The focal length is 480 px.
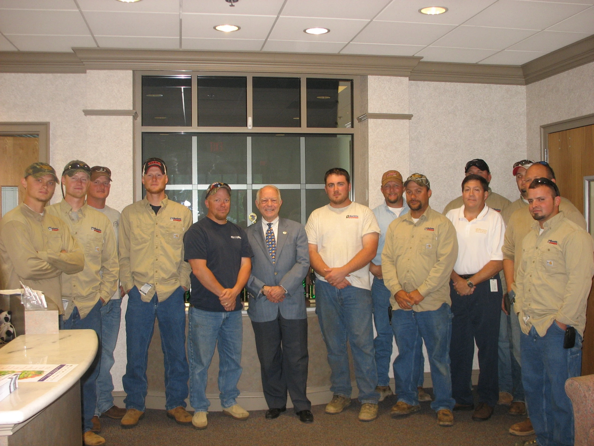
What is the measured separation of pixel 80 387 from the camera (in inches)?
92.7

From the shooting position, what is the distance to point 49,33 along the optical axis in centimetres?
401

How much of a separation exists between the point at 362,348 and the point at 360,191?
1.76 meters

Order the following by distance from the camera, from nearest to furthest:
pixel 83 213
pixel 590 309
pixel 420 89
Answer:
pixel 83 213, pixel 590 309, pixel 420 89

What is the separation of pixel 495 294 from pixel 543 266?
772 millimetres

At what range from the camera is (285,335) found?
12.1 feet

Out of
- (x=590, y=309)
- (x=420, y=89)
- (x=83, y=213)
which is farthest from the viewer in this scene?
(x=420, y=89)

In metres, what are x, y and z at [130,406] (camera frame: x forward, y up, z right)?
(3.73, -1.42, -1.28)

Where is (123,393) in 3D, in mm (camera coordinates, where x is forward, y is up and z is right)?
(4160, -1464, -1494)

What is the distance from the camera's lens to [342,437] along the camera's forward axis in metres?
3.43

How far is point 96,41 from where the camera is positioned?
423 cm

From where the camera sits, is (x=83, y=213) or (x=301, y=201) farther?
(x=301, y=201)

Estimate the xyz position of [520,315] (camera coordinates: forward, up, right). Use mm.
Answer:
(3152, -605, 1457)

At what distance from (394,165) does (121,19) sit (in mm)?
2765

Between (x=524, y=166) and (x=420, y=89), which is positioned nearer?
(x=524, y=166)

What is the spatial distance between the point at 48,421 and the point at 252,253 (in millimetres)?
2027

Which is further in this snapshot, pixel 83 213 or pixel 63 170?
pixel 63 170

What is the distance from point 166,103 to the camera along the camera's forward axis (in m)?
4.99

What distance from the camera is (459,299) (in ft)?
12.3

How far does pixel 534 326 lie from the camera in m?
3.01

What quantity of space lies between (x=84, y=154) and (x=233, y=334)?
7.70 ft

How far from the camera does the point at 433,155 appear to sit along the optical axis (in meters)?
5.05

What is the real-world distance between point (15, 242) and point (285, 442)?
2.18m
